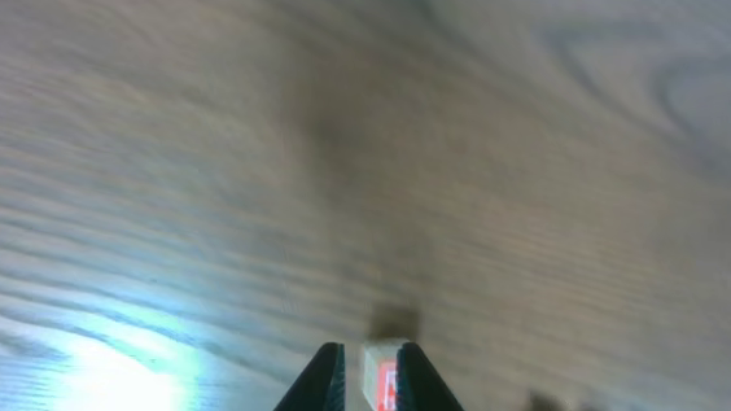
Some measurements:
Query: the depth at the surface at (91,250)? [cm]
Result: 21.1 centimeters.
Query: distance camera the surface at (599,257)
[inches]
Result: 11.6 inches.
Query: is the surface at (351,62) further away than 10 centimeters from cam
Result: Yes.
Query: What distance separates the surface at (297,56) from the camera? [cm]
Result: 23.8 centimeters.
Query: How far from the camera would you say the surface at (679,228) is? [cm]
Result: 31.4 centimeters.
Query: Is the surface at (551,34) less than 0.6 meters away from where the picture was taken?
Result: Yes.
